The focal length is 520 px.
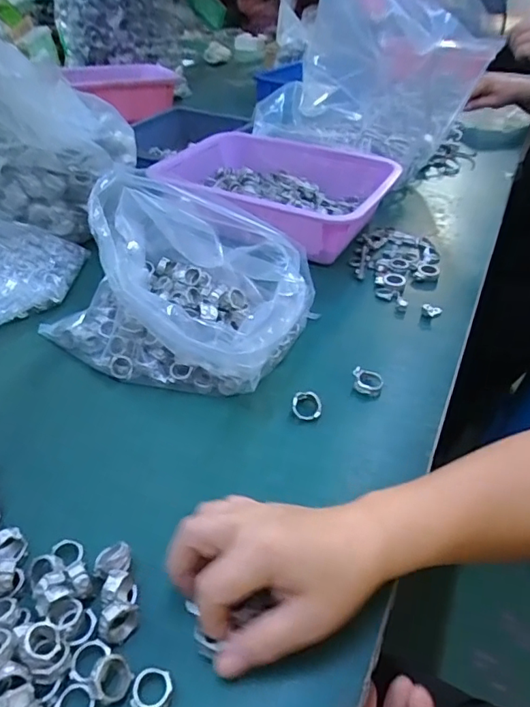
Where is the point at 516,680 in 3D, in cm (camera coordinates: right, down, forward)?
(44.6, 57.9, 94.7)

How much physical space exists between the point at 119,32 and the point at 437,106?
2.300ft

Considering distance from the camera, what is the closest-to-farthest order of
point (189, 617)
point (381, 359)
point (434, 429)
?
point (189, 617) → point (434, 429) → point (381, 359)

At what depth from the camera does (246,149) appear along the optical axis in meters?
0.808

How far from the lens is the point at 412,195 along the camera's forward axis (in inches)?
32.18

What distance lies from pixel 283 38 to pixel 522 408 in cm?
109.9

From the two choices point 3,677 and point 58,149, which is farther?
point 58,149

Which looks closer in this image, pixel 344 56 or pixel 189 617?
pixel 189 617

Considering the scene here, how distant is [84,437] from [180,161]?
46.6cm

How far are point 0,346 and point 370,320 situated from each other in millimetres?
390

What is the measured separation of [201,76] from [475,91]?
0.729 metres

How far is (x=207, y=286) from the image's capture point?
507 millimetres

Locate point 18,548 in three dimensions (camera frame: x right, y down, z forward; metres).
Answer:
(-0.163, 0.128, 0.343)

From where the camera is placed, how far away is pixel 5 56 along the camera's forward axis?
0.475 meters

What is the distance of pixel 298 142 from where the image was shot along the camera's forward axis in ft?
2.473

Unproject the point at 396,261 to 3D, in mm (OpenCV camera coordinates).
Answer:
(164, -116, 646)

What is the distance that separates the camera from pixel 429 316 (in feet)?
1.849

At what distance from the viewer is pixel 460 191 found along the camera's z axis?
0.798 m

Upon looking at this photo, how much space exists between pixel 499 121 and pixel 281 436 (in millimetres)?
877

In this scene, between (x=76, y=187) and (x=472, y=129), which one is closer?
(x=76, y=187)

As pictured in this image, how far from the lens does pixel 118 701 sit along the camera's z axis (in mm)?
284

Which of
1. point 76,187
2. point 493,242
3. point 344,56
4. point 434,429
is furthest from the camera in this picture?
point 344,56

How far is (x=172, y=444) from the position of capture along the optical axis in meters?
0.417
